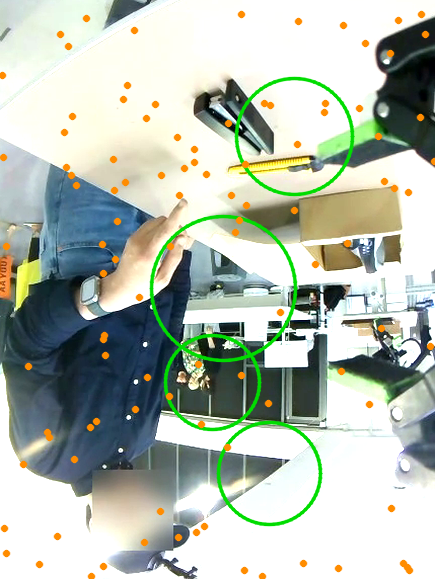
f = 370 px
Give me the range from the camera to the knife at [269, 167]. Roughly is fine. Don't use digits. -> Five hundred nineteen millimetres
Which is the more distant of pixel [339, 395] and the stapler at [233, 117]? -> Pixel [339, 395]
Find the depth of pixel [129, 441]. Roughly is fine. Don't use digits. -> Seven hundred eighty-three millimetres
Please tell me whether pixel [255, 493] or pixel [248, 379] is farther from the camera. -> Pixel [248, 379]
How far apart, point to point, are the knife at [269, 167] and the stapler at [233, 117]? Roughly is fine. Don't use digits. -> One hundred forty-seven millimetres
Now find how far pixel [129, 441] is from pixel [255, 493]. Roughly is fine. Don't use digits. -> Three thousand two hundred nine millimetres
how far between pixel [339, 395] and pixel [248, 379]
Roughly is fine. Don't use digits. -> One thousand six hundred forty-six millimetres
